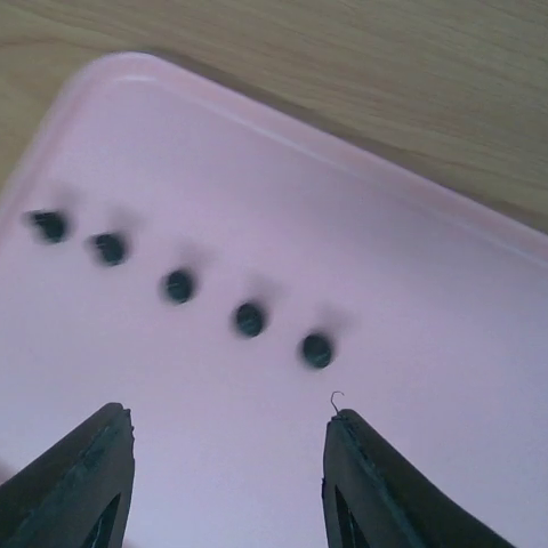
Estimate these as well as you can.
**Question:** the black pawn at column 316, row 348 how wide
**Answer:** approx. 0.015 metres

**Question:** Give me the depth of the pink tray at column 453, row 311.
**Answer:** approx. 0.202 metres

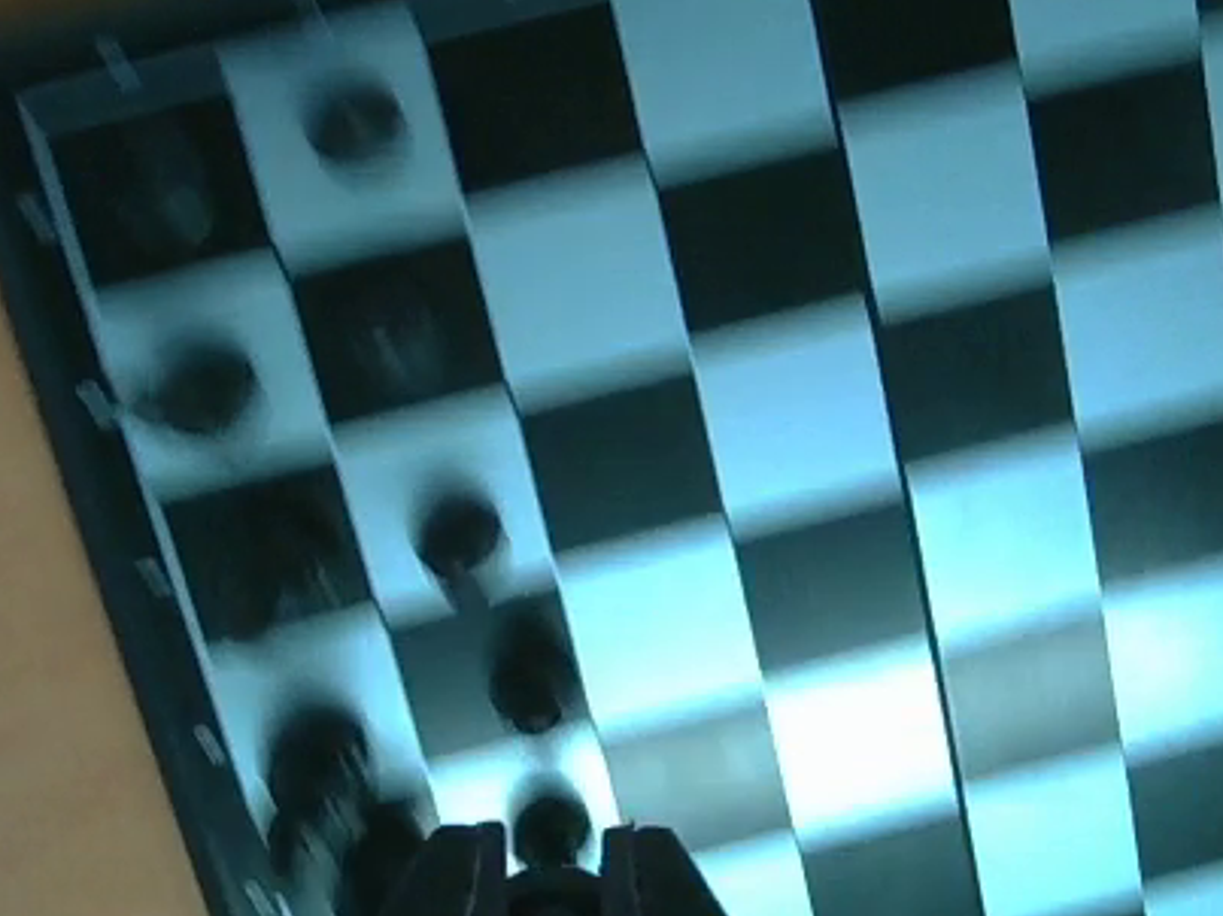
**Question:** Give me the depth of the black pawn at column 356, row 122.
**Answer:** approx. 0.191 metres

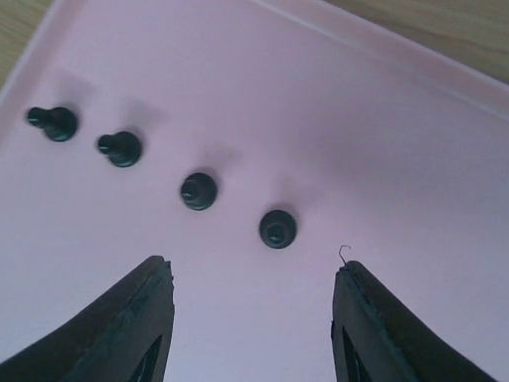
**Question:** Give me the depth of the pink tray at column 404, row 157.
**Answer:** approx. 0.163 metres

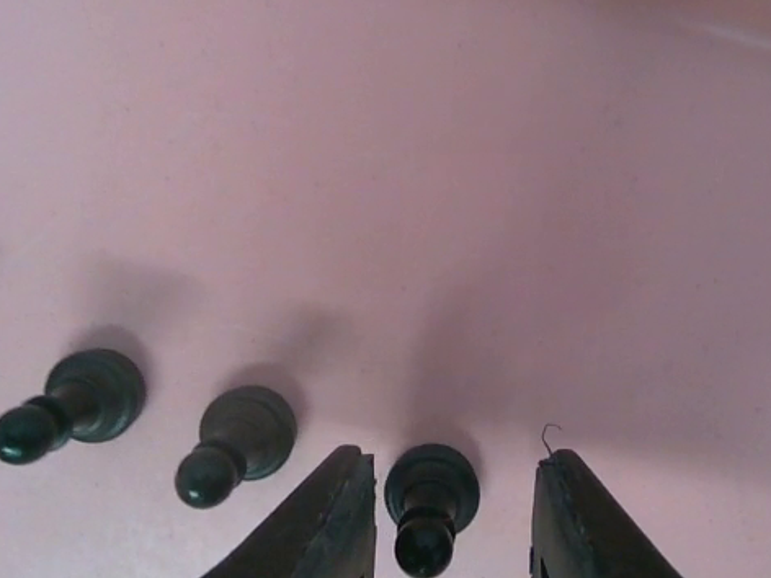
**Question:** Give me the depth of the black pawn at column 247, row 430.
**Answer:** approx. 0.099 metres

